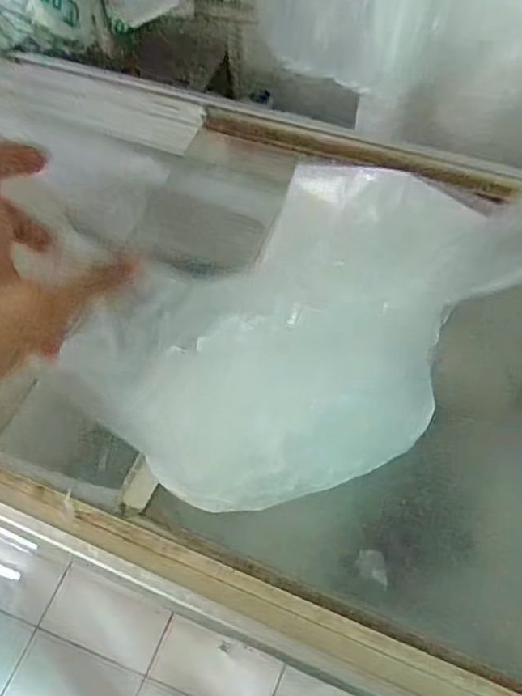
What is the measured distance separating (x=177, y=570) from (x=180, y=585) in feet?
0.051

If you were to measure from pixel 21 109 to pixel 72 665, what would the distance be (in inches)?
51.17

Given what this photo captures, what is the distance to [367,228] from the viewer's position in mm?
694

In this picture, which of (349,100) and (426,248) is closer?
(426,248)

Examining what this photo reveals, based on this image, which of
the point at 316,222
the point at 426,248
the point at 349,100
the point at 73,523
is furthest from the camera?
the point at 349,100

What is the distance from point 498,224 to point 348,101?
0.414m

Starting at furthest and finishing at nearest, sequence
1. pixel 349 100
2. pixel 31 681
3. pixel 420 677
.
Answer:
pixel 31 681 > pixel 349 100 > pixel 420 677

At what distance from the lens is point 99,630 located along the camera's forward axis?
1.404 meters

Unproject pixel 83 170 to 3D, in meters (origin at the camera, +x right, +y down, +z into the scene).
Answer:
(-0.326, -0.309, 1.093)

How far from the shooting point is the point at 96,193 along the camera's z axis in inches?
43.65

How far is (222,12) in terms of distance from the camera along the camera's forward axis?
3.638 feet

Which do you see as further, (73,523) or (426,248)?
(426,248)

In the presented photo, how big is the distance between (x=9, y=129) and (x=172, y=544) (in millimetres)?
849

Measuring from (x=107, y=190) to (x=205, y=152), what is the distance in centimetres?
28.8

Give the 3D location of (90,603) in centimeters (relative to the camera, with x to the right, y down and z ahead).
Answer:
(-47.6, 71.1, 142.1)

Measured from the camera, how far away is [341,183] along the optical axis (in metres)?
0.764

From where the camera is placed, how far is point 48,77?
101.1 cm

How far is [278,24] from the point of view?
0.914 metres

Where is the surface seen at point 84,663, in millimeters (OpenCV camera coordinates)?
(-484, 862, 1368)

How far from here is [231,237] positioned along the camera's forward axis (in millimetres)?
1159

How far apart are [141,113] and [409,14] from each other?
418mm

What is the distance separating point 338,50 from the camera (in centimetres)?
85.5

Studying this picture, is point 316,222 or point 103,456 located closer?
point 103,456
